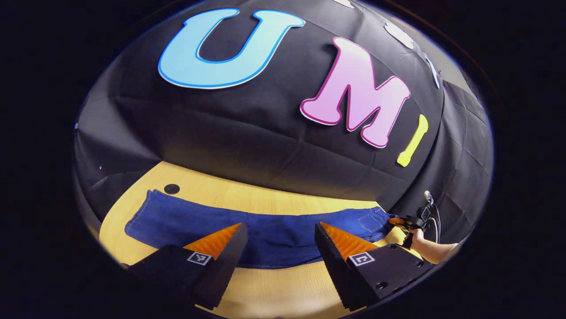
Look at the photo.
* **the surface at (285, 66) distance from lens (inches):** 9.7
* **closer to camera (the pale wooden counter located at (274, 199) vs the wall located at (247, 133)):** wall
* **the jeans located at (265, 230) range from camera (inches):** 12.8
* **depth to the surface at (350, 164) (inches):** 16.8
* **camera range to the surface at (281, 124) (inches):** 13.4
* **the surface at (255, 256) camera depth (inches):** 9.6
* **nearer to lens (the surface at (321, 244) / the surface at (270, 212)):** surface at (321, 244)
